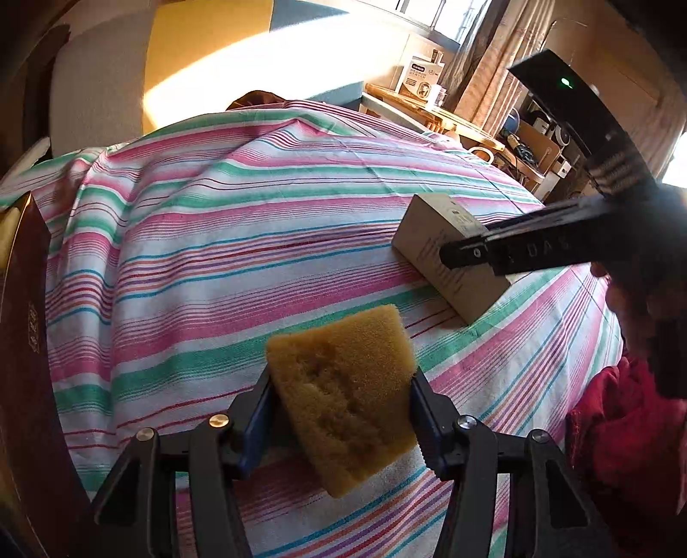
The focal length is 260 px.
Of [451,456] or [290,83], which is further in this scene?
[290,83]

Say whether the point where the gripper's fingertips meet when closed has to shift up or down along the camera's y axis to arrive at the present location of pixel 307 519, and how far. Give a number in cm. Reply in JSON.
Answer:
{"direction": "down", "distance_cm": 6.1}

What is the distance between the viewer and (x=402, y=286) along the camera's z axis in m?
0.191

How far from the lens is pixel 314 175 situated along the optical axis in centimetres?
25.8

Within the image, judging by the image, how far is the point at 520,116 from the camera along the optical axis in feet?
4.545

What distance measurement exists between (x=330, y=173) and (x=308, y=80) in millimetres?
700

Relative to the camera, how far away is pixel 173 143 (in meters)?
0.231

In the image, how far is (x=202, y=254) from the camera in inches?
6.13

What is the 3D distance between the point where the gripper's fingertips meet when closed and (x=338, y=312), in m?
0.041

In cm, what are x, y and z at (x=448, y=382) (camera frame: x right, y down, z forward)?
(6.6, 5.1, 14.9)

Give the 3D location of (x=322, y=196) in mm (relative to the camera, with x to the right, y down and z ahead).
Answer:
(-18, -99, 238)

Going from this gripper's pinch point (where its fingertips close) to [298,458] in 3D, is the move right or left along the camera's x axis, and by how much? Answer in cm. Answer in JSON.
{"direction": "left", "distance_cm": 1.9}

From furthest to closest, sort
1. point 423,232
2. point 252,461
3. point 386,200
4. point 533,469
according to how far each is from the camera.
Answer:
point 386,200
point 423,232
point 252,461
point 533,469

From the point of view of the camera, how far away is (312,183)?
0.812ft

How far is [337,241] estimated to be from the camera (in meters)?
0.202

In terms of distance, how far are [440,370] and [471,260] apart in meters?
0.074

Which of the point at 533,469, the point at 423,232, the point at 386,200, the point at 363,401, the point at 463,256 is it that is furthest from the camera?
the point at 386,200

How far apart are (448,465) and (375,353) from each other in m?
0.054

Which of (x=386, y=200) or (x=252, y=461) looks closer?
(x=252, y=461)

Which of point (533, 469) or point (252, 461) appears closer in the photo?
point (533, 469)

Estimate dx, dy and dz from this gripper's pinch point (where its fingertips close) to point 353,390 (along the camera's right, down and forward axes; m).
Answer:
(0.005, 0.001, -0.031)

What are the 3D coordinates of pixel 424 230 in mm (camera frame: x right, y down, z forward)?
(63, -54, 190)

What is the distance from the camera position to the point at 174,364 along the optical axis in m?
0.109

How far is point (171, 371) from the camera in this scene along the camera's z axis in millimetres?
107

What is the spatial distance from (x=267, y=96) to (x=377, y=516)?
2.279ft

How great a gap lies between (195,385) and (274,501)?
65 mm

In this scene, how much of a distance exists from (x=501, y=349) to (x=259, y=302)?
181mm
